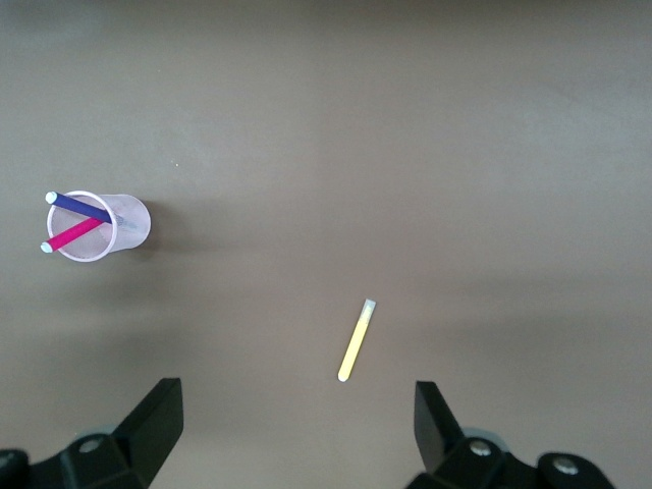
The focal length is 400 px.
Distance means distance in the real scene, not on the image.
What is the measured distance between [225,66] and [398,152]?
0.28m

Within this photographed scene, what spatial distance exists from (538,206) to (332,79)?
34.8 centimetres

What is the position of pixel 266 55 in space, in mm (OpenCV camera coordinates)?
(-89, -271, 558)

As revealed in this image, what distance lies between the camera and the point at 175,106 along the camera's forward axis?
572mm

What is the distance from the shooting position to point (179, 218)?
0.59 m

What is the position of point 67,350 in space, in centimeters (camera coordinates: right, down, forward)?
(-41.8, 16.8, 62.5)

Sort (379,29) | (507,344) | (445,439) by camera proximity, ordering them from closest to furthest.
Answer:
1. (445,439)
2. (379,29)
3. (507,344)

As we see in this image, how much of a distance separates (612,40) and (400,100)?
11.73 inches

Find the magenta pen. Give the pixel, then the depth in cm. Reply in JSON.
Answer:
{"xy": [74, 234], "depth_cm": 50.4}

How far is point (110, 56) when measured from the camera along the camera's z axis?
567 mm

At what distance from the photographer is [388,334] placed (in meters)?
0.60

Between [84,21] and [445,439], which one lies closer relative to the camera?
[445,439]

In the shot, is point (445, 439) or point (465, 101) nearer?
point (445, 439)

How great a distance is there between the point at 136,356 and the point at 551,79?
744 millimetres

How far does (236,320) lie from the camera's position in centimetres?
60.8

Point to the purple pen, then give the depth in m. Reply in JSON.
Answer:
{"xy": [78, 207], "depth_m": 0.474}

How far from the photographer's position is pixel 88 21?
0.56 meters

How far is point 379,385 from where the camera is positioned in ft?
2.01

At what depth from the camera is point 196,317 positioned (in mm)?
610
